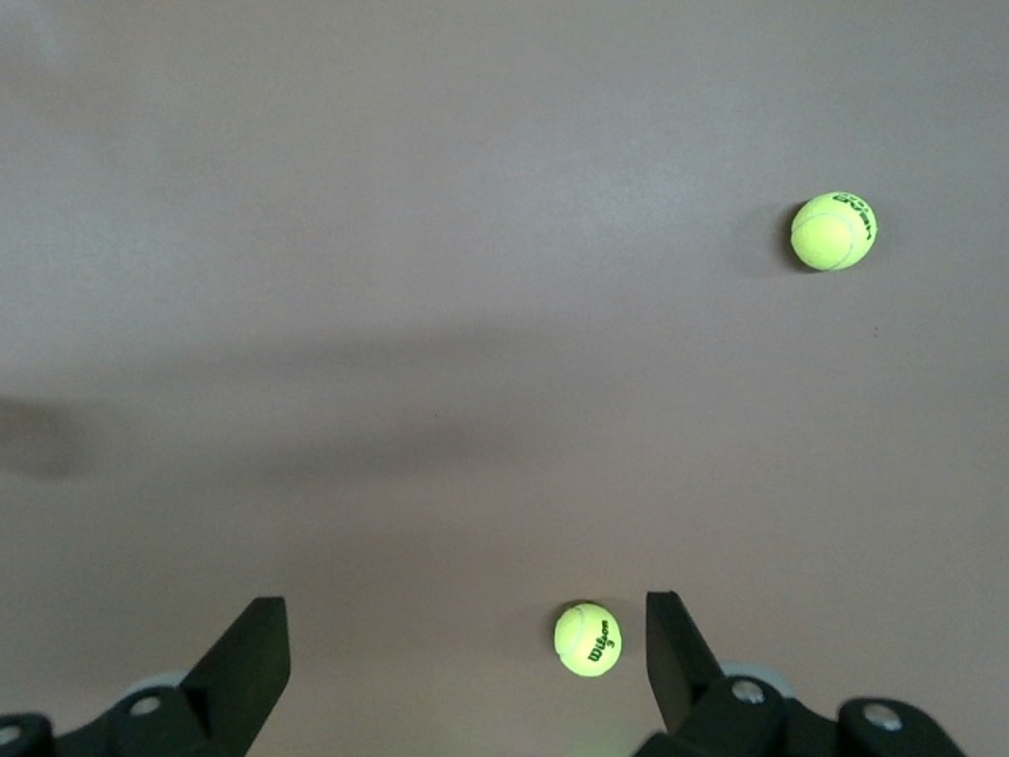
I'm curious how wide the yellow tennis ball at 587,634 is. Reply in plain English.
It measures about 6.4 cm.
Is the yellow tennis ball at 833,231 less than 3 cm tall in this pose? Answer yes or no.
no
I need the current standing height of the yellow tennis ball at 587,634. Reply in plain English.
It's 6.0 cm tall.
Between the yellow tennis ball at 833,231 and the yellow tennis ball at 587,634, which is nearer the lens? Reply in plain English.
It looks like the yellow tennis ball at 833,231 is nearer.
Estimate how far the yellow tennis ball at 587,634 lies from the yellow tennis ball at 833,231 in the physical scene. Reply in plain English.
Somewhere around 42.9 cm.
